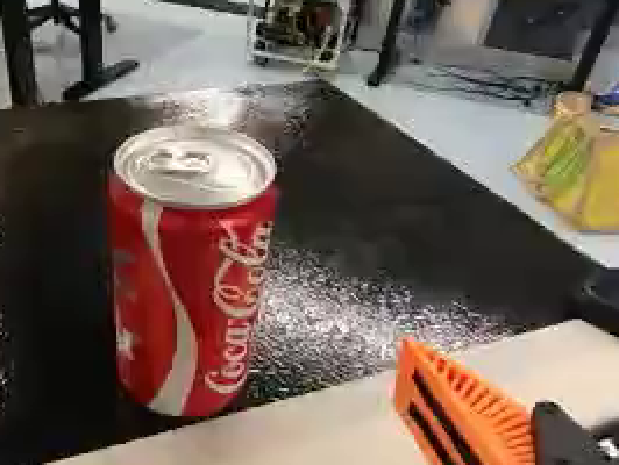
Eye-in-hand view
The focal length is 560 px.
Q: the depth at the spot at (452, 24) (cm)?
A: I'd say 335.4 centimetres.
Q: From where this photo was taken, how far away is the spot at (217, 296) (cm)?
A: The depth is 19.0 centimetres.
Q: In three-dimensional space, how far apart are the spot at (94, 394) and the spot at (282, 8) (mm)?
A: Estimated: 2815 millimetres.
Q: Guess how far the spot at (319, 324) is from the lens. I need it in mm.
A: Looks like 293 millimetres.
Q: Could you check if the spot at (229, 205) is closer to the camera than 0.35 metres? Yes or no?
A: Yes
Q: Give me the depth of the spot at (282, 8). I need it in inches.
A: I'd estimate 109.6 inches.
